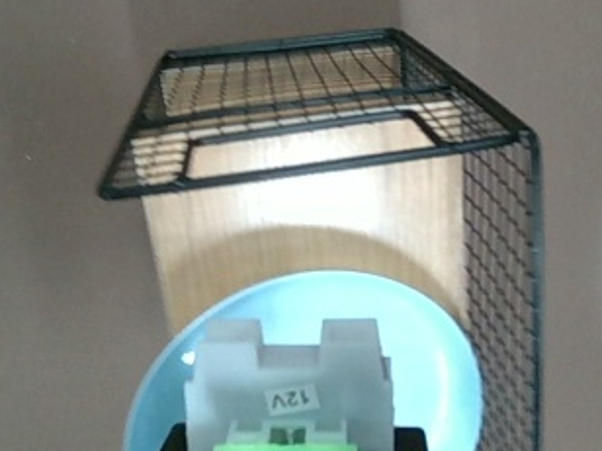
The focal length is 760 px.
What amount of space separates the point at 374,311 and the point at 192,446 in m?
0.25

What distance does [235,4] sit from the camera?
48.1cm

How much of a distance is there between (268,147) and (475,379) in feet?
0.53

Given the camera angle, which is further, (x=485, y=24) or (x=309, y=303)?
(x=485, y=24)

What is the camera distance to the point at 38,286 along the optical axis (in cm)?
54.3

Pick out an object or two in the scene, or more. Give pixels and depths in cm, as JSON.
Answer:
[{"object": "plate", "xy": [446, 379], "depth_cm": 39.6}]

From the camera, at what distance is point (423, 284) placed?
1.265 ft

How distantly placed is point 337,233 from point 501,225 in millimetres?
80

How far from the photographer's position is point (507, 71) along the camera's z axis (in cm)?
50.9

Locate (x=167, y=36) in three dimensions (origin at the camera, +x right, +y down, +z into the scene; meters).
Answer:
(-0.085, -0.121, 0.485)

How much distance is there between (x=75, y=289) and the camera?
54.7 cm

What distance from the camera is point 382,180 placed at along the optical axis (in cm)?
36.5

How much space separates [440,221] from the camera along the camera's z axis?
0.37 meters

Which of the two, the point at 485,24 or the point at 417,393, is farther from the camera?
the point at 485,24

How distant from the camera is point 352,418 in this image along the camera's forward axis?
13.3 cm

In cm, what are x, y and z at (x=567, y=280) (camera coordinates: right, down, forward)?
(20.6, 4.2, 57.5)

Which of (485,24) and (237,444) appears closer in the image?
(237,444)

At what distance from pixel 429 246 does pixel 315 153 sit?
0.249 feet
